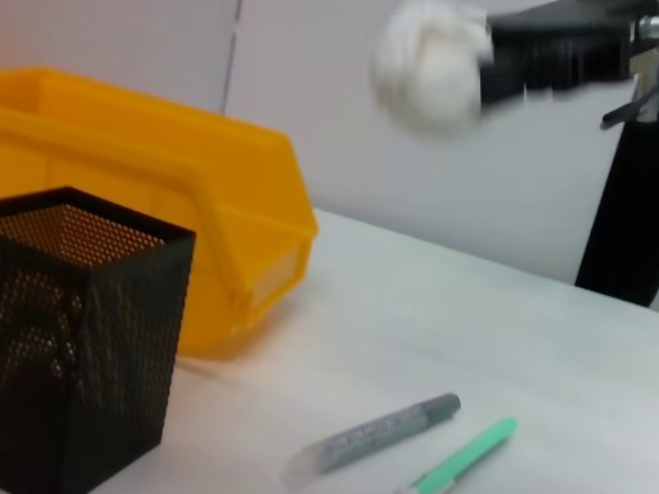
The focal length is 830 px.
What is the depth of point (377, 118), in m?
0.85
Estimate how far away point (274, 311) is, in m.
0.59
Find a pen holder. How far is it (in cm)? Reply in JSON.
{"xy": [90, 272], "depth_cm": 30.7}
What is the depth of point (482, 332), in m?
0.64
